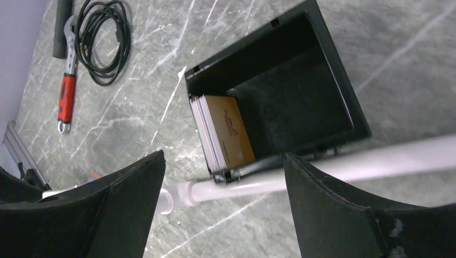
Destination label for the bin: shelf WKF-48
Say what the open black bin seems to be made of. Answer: Black plastic
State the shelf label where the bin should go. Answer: The bin should go to shelf WKF-48.
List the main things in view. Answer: There is a black bin with a few thin brown and white items inside, a coiled black cable, a tool with a red handle, a long pale pole and two dark gripper fingers on a grey surface.
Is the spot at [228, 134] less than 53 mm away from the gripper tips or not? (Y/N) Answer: N
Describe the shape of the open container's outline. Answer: Rectangular
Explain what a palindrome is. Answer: A palindrome is a word or phrase that reads the same forwards and backwards, such as "level".
